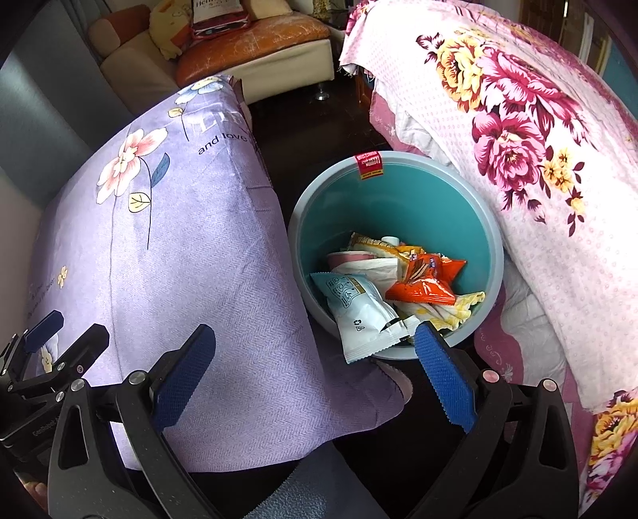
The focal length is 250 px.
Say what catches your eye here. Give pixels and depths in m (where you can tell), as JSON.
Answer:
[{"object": "lilac flowered cloth", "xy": [167, 248], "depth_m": 0.207}, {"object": "orange packet", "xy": [426, 279], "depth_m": 0.250}, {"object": "dark floor", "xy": [314, 119], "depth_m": 0.996}, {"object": "teal round bin", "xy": [398, 191], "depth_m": 0.315}, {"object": "orange cushion", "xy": [255, 31]}, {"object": "pink flowered cloth", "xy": [538, 139]}]

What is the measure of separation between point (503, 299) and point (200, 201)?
48.3 centimetres

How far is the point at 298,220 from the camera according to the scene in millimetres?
254

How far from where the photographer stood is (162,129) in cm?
30.6

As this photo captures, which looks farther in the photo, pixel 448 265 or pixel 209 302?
pixel 448 265

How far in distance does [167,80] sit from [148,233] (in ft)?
2.820

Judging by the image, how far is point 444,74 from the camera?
260 mm

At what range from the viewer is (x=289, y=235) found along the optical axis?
0.249 m

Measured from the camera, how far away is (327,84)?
3.268 feet

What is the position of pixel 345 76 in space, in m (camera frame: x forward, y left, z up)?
(1.052, -0.163, 0.972)

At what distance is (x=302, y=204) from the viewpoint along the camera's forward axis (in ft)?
0.857

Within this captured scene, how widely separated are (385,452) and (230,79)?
0.841 metres

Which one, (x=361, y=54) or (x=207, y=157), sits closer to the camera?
(x=207, y=157)

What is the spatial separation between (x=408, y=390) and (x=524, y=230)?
255 mm

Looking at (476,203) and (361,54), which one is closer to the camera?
(476,203)

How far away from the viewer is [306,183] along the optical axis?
87.1cm

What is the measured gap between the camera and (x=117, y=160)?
0.304m

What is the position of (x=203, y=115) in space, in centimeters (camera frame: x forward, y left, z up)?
(28.2, 15.9, 20.2)
